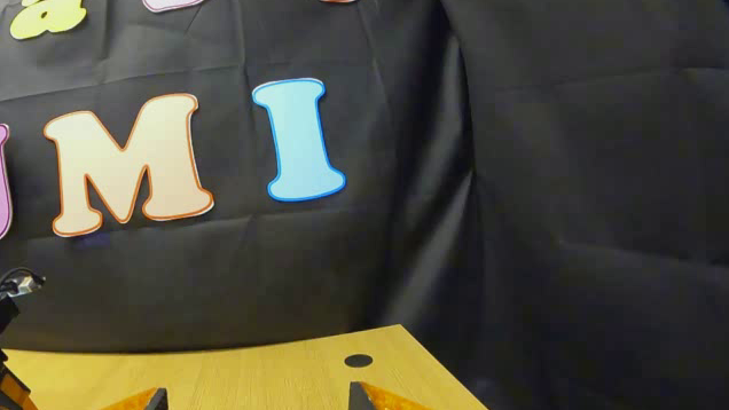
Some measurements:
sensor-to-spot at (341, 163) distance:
85cm
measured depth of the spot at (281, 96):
83cm
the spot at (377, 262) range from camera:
87cm
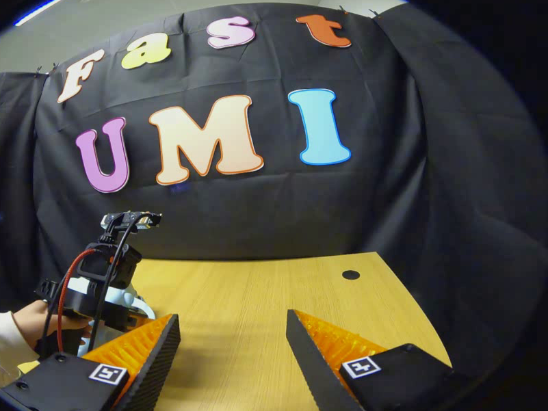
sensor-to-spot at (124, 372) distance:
5cm
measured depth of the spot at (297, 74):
71cm
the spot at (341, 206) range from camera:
76cm
